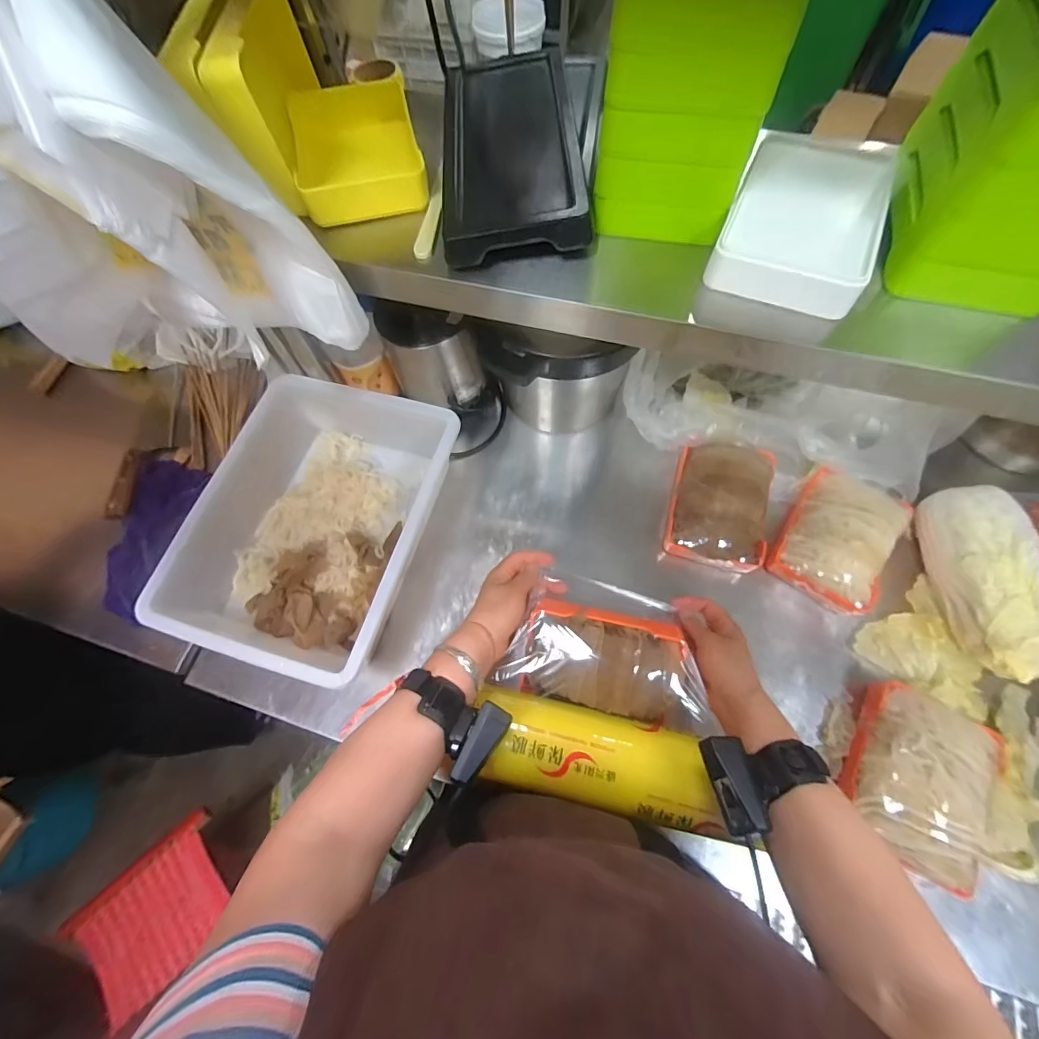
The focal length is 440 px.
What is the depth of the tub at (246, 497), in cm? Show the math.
Endpoints: (355, 388), (242, 661)
Physical span: about 38.6 cm
Span in the image = sqrt((355 - 242)^2 + (661 - 388)^2) = 295 px
Depth = focal length * physical span / span in the image = 440 * 38.6 / 295 = 57.6 cm
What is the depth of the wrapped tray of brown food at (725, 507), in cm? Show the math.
Endpoints: (731, 443), (711, 565)
Physical span: about 16.4 cm
Span in the image = sqrt((731 - 711)^2 + (565 - 443)^2) = 124 px
Depth = focal length * physical span / span in the image = 440 * 16.4 / 124 = 58.2 cm
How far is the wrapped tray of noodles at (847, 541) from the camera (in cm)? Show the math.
Endpoints: (864, 481), (812, 597)
Physical span: about 16.0 cm
Span in the image = sqrt((864 - 812)^2 + (597 - 481)^2) = 127 px
Depth = focal length * physical span / span in the image = 440 * 16.0 / 127 = 55.4 cm
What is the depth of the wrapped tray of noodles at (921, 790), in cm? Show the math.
Endpoints: (947, 706), (905, 867)
Physical span: about 17.2 cm
Span in the image = sqrt((947 - 905)^2 + (867 - 706)^2) = 166 px
Depth = focal length * physical span / span in the image = 440 * 17.2 / 166 = 45.6 cm
